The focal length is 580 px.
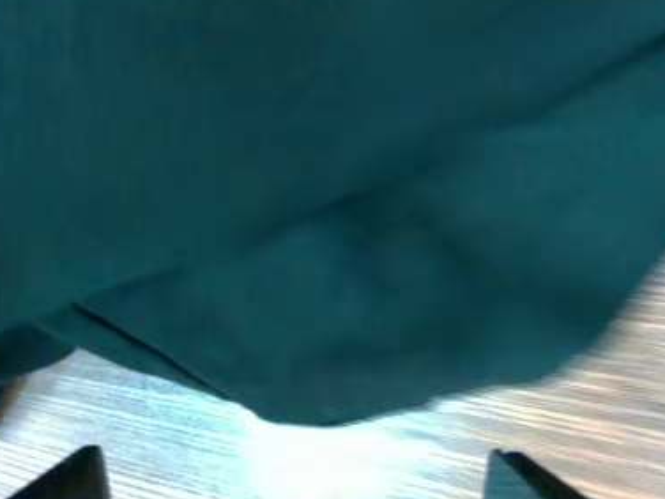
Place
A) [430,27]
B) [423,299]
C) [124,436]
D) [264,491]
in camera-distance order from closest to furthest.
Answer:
[430,27] < [423,299] < [264,491] < [124,436]

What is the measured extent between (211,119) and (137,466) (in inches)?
6.00

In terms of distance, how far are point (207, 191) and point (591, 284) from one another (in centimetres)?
9.6

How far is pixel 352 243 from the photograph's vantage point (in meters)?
0.145

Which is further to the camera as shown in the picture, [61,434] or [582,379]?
[61,434]

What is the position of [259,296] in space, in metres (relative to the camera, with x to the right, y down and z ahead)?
(-0.021, 0.013, 0.162)

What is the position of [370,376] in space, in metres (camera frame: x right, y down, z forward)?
(0.010, 0.035, 0.158)

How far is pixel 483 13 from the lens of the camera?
0.370ft

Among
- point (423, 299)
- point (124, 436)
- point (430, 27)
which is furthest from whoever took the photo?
point (124, 436)

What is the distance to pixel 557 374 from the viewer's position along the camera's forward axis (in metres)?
0.138

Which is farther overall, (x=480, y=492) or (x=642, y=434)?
(x=480, y=492)

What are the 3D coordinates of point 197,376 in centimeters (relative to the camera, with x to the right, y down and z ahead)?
(-4.4, 4.1, 18.2)

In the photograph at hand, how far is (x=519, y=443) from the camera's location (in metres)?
0.149

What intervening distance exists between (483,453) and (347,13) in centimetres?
11.6

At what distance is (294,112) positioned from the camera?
0.136 m

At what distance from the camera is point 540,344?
136 millimetres

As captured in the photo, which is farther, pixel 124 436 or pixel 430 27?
pixel 124 436

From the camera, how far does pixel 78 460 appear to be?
0.268 feet

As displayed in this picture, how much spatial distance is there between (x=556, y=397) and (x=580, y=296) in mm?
28

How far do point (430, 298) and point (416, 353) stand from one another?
1.7 cm

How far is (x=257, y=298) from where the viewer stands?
162mm

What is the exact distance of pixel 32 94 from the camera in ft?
0.505

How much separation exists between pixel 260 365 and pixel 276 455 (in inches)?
1.51
